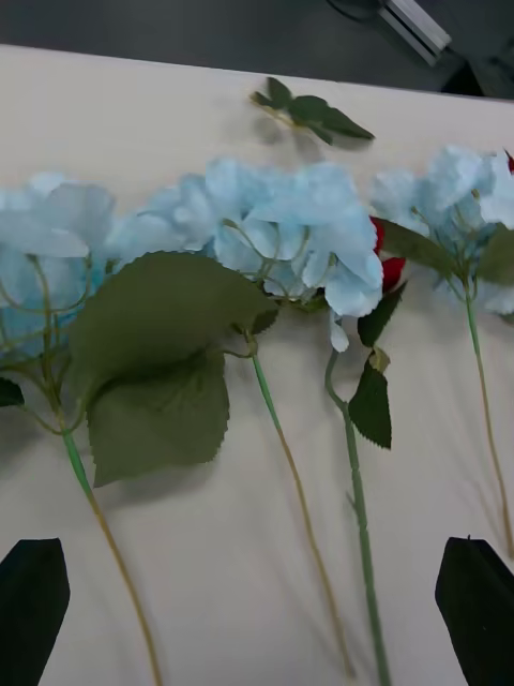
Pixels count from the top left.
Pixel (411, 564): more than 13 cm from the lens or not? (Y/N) Y
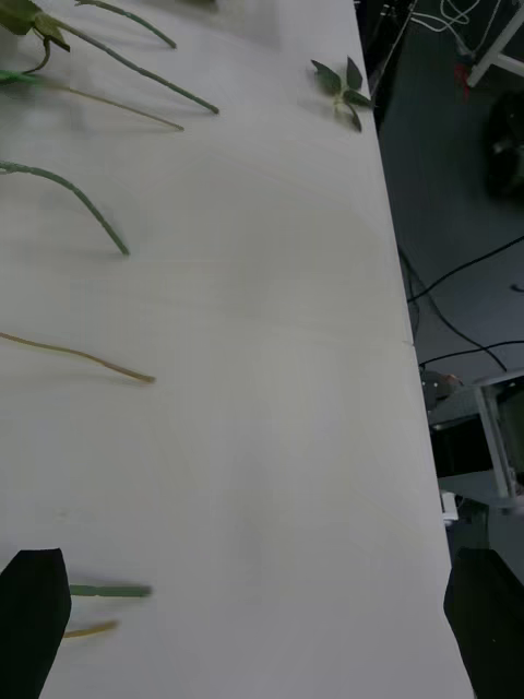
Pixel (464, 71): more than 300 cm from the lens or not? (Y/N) N
